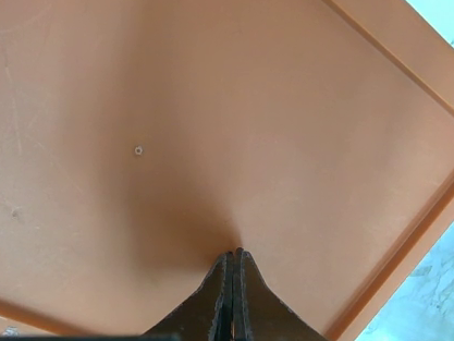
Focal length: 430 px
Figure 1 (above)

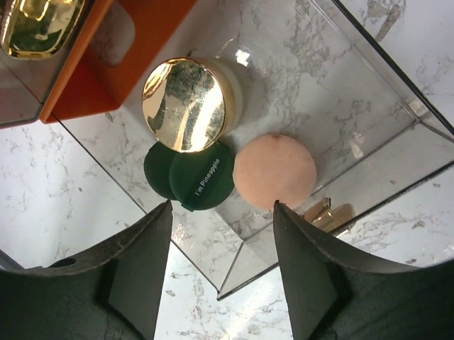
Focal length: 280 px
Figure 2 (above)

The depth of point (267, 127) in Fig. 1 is 13 cm.
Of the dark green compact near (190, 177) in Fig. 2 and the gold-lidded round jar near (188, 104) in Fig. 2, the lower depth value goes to the gold-lidded round jar.
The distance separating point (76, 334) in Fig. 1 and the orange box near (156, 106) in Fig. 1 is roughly 8 cm.
